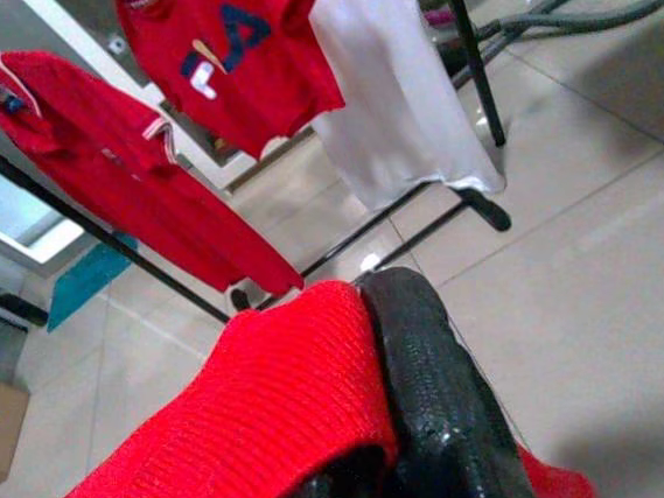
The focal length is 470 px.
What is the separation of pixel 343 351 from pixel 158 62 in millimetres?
946

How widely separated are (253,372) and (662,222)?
1040mm

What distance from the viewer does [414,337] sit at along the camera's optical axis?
66 millimetres

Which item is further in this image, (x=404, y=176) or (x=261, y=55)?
(x=404, y=176)

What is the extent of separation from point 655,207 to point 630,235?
7.4 centimetres

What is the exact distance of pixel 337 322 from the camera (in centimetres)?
6.6

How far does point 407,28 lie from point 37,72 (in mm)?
603

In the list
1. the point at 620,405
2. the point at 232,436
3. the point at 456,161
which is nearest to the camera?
the point at 232,436

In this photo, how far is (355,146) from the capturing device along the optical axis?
110.7cm

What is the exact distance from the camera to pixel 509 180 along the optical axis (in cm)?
111.2

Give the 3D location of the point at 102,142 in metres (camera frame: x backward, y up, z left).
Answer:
(-0.778, 0.178, 0.387)

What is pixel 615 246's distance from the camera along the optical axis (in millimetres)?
904

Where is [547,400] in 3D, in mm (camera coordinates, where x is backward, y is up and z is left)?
(-820, -267, -379)

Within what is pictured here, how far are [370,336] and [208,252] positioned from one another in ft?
3.39

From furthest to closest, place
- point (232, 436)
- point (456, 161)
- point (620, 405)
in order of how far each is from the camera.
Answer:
point (456, 161), point (620, 405), point (232, 436)

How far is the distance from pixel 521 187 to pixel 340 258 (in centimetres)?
48.0

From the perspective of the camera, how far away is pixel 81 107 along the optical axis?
735mm

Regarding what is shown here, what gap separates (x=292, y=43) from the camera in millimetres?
757

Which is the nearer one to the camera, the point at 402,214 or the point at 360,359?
the point at 360,359

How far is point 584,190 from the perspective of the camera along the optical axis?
99.6cm

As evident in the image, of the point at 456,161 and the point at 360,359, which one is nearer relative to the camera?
the point at 360,359

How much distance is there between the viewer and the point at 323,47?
0.88 metres

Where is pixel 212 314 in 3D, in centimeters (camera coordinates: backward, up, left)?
(-113.7, -16.1, 29.4)
